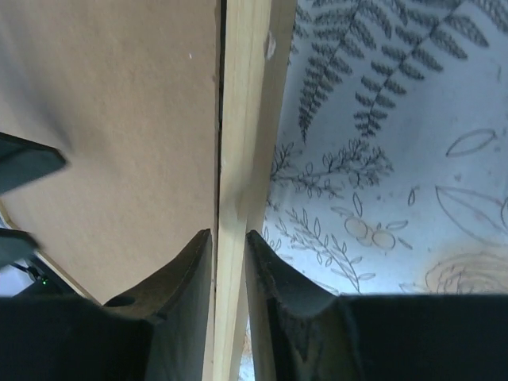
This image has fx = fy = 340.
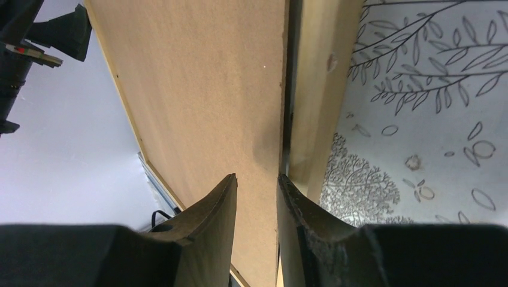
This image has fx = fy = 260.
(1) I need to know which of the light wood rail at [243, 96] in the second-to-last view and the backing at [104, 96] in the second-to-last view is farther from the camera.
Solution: The backing.
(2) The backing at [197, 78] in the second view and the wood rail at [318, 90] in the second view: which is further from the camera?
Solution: The backing.
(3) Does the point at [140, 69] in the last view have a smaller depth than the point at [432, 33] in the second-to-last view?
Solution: No.
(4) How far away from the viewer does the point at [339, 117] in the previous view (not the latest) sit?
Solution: Around 115 millimeters.
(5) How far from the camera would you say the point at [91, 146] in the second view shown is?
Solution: Around 592 millimeters.
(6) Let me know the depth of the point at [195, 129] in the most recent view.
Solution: Around 244 millimeters.
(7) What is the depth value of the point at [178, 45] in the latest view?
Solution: Around 198 millimeters.
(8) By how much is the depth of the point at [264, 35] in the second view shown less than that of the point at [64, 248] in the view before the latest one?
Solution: 234 millimeters.
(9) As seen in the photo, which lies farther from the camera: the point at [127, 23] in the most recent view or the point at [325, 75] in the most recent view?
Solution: The point at [127, 23] in the most recent view.
